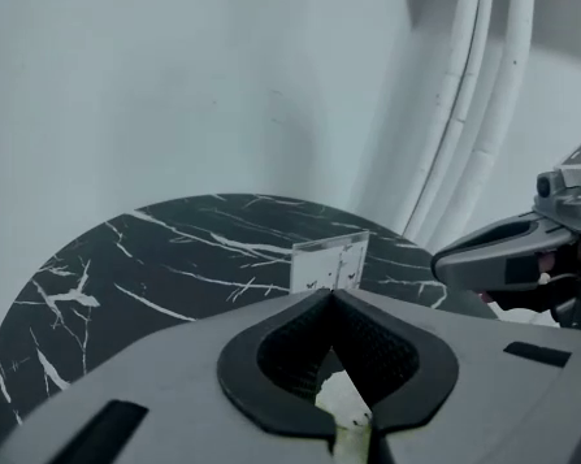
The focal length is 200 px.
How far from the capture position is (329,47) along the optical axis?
1.373 feet

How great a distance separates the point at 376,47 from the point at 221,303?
2.989ft

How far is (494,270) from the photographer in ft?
0.280

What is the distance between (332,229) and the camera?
466 millimetres

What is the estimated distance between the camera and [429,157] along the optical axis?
1.697 ft

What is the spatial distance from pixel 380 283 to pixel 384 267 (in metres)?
0.055

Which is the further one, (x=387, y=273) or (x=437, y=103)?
(x=437, y=103)

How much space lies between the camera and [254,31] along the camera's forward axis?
315 mm

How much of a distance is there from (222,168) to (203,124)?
0.120m

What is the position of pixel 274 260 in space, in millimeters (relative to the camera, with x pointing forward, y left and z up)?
(349, 27, -50)

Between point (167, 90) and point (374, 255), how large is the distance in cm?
56.0

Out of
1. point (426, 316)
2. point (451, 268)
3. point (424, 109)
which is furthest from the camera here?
point (424, 109)

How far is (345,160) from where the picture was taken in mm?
728

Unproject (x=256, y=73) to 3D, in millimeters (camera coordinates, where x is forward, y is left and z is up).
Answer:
(383, 96, 376)

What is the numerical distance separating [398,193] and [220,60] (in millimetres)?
803

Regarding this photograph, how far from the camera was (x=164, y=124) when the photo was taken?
35.0cm

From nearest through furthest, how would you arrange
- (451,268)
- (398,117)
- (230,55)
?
(451,268) < (230,55) < (398,117)

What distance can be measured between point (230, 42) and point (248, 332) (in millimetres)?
521

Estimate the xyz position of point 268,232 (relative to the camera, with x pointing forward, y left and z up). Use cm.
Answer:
(41.5, 4.6, 0.0)

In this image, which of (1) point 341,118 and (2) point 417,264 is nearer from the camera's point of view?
(2) point 417,264

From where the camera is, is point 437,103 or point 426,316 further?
point 437,103

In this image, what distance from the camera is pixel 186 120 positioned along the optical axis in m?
0.370

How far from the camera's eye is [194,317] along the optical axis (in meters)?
0.237
